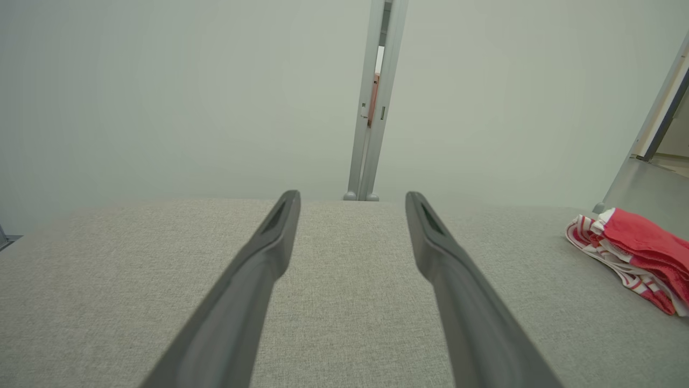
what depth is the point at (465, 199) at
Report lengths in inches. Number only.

34.6

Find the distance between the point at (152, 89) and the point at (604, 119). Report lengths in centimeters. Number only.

134.0

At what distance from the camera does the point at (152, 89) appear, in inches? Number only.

24.0

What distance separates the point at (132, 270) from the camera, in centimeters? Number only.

27.6

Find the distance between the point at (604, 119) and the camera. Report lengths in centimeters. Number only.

83.5

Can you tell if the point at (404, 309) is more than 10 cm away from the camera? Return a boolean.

True

